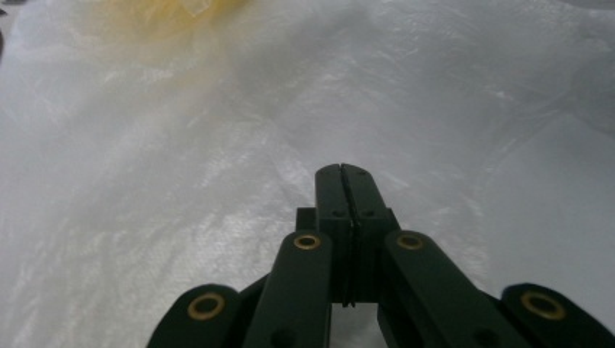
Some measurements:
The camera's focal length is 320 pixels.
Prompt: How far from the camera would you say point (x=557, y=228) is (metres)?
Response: 0.106 metres

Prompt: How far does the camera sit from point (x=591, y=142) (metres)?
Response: 0.124 metres

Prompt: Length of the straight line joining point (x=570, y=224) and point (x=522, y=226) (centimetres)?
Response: 1.5 centimetres

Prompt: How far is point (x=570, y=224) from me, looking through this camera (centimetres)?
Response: 10.6 centimetres

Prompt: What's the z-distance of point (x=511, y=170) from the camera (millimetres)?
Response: 120 millimetres

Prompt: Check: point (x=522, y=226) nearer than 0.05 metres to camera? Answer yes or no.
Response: no

